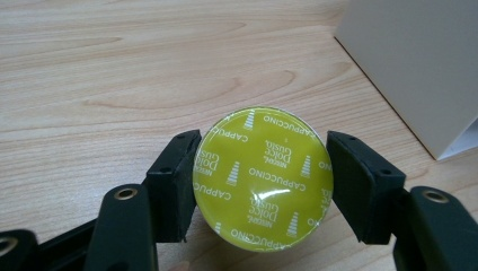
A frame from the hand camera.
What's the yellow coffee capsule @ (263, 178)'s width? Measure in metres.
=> around 0.049 m
